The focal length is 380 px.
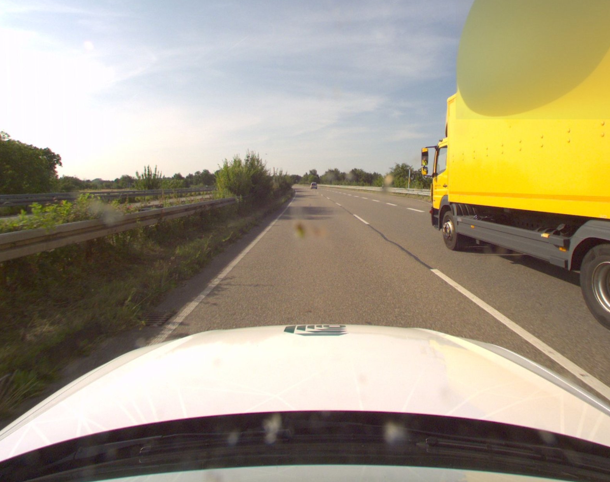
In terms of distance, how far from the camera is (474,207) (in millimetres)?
7167

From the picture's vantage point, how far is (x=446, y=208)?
8.69 meters

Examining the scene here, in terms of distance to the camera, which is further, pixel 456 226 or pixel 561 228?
pixel 456 226

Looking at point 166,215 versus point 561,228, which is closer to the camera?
point 561,228

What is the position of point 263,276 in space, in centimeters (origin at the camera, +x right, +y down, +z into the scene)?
(-68, 54, 637)

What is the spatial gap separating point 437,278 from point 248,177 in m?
13.2

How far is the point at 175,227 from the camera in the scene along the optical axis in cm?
931

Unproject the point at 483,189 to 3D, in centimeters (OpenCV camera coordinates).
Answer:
(309, -89, 640)

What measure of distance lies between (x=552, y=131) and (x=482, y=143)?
6.18 feet

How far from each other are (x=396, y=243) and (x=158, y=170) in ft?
135

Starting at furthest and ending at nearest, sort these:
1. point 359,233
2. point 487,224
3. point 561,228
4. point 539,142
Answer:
point 359,233, point 487,224, point 561,228, point 539,142

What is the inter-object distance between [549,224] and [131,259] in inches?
278

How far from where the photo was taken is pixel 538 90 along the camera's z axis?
464cm

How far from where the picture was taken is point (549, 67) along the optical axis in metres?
4.39

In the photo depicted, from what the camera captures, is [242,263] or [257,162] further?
[257,162]

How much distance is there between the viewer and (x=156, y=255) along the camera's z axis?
7.32 metres

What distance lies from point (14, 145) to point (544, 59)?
2736 inches

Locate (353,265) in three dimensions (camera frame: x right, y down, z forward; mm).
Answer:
(907, 410, 7040)

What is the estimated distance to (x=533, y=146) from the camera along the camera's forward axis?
4862mm

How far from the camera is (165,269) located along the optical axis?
5664 mm

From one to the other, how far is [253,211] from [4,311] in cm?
1309

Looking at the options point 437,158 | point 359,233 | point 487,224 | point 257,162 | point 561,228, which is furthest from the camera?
point 257,162

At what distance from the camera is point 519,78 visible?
5.02 m
